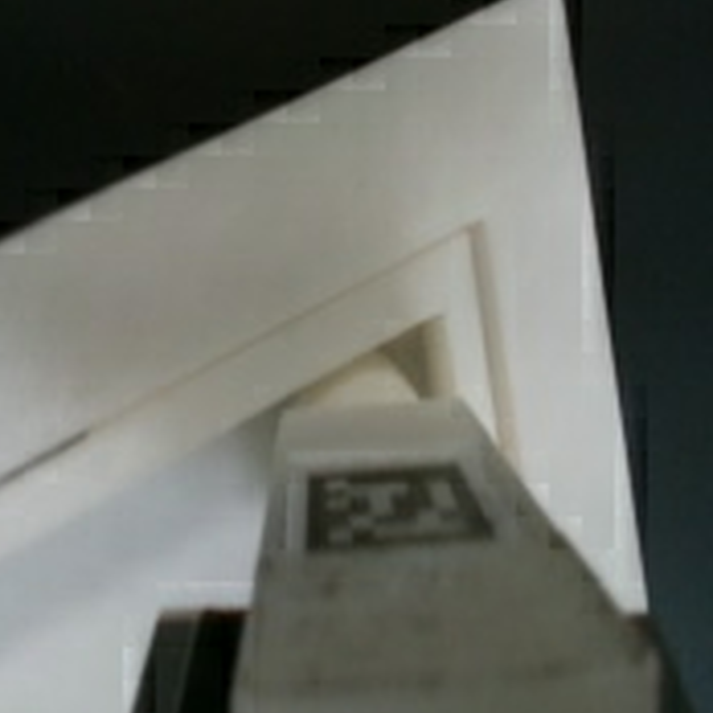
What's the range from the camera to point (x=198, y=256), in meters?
~0.107 meters
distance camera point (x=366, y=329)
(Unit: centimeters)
~11.3 centimeters
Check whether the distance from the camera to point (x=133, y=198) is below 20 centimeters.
Yes
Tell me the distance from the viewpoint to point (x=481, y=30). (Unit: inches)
~4.4 inches
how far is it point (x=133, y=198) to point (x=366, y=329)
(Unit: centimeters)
~4.1 centimeters
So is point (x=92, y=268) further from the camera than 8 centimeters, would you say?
Yes
